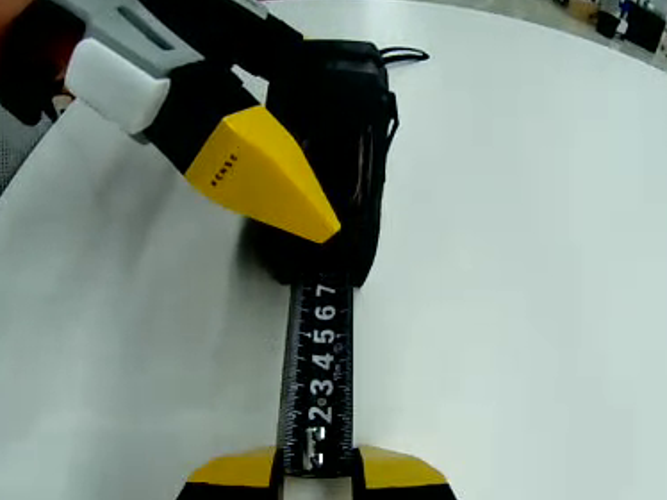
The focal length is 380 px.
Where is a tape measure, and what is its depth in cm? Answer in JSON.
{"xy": [316, 416], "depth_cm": 11.6}
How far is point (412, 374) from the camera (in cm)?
14.1
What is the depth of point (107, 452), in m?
0.126
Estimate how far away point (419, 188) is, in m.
0.197
